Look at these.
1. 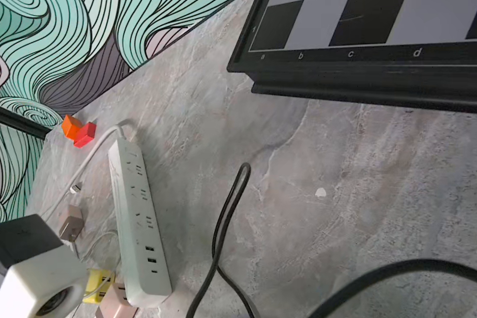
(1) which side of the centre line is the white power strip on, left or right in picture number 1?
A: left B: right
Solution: A
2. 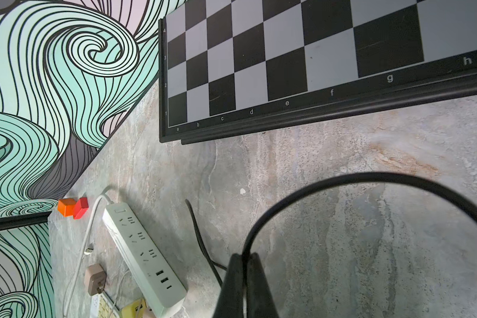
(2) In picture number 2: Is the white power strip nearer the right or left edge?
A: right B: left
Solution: B
